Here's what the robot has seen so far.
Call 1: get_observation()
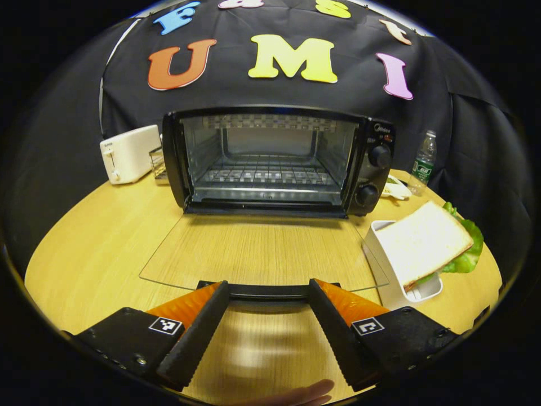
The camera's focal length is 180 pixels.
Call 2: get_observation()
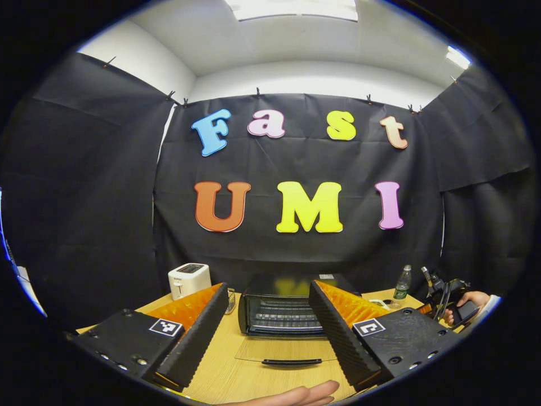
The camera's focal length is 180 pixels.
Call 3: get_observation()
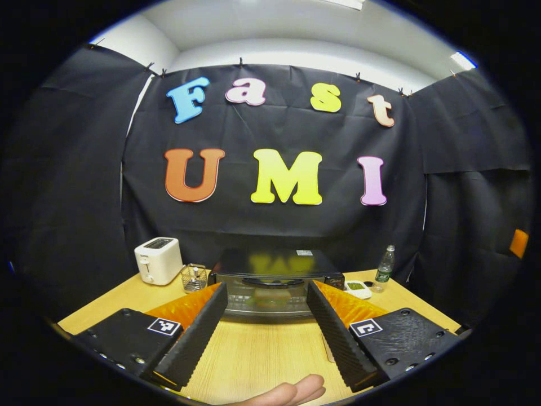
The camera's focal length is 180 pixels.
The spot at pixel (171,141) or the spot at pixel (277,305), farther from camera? the spot at pixel (171,141)
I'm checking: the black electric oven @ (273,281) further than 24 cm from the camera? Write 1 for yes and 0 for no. 1
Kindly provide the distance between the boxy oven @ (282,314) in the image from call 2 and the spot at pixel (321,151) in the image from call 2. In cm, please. 88.2 cm
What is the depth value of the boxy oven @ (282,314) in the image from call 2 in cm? 47.6 cm
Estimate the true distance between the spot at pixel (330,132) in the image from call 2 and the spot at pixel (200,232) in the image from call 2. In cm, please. 95.2 cm
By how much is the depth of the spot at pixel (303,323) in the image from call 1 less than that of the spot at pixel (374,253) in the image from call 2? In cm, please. 61.4 cm
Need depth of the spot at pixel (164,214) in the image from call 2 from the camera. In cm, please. 86.8 cm
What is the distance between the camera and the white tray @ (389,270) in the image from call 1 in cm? 14.5 cm
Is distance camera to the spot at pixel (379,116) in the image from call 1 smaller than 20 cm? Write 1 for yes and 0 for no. 0
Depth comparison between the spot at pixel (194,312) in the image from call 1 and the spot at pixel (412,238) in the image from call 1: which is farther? the spot at pixel (412,238) in the image from call 1
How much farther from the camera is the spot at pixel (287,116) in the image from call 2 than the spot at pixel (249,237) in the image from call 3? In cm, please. 21.6 cm
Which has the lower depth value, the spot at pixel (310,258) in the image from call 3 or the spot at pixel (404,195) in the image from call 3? the spot at pixel (310,258) in the image from call 3
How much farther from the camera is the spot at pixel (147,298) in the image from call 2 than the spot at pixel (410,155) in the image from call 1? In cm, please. 9.1 cm
